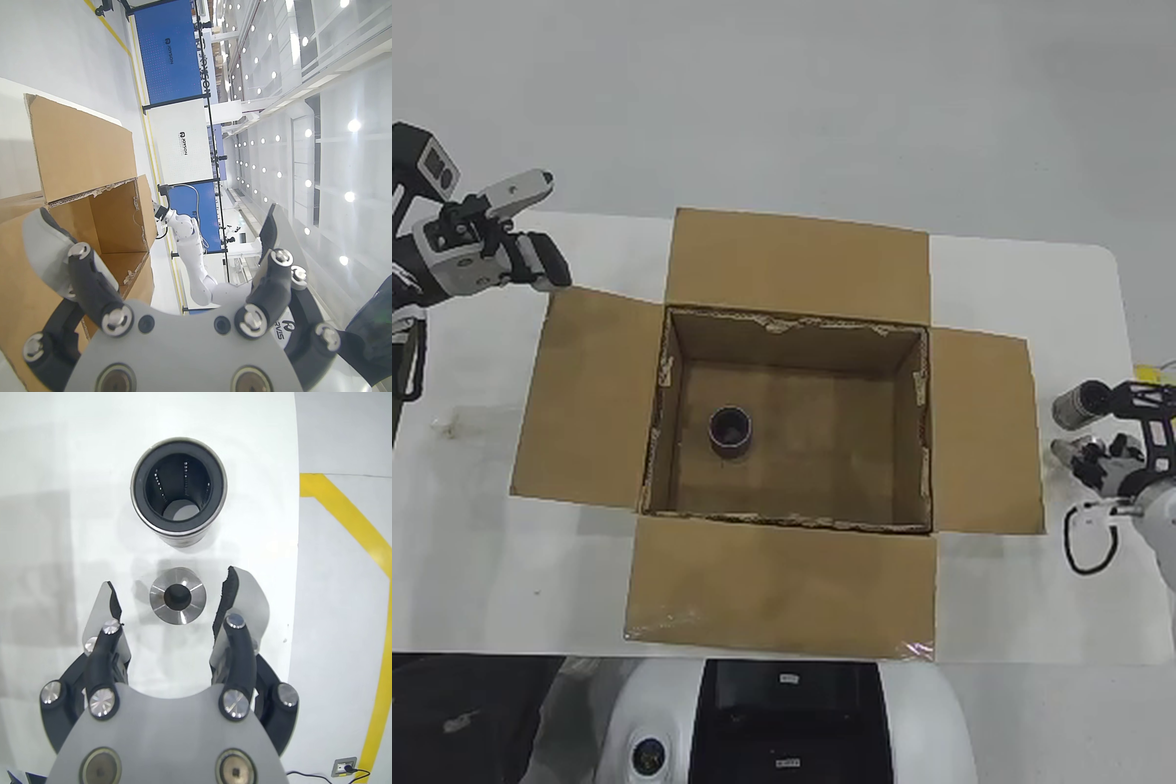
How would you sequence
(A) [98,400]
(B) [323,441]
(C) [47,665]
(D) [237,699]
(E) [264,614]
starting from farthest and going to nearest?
(B) [323,441] > (C) [47,665] > (A) [98,400] > (E) [264,614] > (D) [237,699]

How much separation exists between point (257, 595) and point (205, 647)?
0.100 meters

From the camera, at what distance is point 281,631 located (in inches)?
6.85

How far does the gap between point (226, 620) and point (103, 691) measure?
0.183 ft

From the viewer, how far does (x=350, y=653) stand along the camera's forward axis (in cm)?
82.3

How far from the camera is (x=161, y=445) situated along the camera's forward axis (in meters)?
0.086

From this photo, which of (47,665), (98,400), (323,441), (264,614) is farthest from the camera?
(323,441)

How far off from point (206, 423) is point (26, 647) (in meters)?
0.291

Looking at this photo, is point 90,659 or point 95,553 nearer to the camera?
point 90,659

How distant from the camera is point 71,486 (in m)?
0.148

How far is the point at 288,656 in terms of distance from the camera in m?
0.178

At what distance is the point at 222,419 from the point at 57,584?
0.220 metres

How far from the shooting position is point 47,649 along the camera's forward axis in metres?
0.171

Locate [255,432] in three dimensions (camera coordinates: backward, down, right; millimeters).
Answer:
(-146, -135, 52)

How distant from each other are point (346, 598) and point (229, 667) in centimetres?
96.7

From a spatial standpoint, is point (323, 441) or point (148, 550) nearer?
point (148, 550)

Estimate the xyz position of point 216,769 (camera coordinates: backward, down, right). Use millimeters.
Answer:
(-44, 46, 5)

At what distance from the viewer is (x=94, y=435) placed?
0.466 feet

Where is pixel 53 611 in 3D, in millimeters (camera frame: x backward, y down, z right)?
(-165, 25, -147)

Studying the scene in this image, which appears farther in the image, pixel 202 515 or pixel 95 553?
pixel 95 553

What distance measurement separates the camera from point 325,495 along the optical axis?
29.31 inches

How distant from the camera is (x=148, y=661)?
175 millimetres

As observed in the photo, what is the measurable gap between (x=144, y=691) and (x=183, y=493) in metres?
0.194
